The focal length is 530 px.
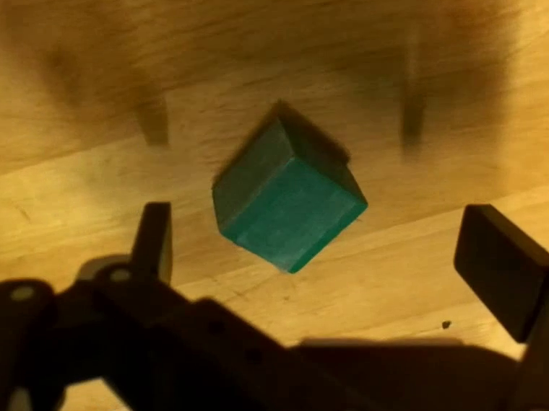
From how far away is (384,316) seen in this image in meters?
0.257

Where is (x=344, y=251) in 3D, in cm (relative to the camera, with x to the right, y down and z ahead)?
(2.9, 1.9, 23.0)

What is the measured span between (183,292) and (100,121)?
86 millimetres

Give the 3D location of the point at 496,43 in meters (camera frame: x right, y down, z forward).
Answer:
(0.075, -0.056, 0.189)

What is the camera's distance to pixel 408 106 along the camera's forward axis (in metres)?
0.196

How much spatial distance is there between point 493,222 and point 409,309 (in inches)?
4.61

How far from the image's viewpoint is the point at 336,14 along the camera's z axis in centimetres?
17.3

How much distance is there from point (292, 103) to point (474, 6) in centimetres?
6.6

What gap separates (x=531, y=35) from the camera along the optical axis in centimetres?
19.0

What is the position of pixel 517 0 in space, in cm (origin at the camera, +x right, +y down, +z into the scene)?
(7.9, -6.8, 18.2)

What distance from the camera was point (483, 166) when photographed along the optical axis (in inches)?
8.56

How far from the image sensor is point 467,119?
0.204 metres

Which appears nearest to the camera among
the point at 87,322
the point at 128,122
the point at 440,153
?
the point at 87,322

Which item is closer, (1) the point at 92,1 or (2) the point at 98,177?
(1) the point at 92,1

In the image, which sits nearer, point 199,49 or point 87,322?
point 87,322

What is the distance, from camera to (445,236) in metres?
0.235

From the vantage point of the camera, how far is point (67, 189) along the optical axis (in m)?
0.188

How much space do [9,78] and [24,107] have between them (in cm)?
1.0

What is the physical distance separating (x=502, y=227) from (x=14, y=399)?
123 mm

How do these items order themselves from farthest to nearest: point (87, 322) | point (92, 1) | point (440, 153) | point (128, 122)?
point (440, 153) → point (128, 122) → point (92, 1) → point (87, 322)

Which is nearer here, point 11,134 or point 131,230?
point 11,134

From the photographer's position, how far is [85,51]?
163 mm

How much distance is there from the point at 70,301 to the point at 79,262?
0.103m
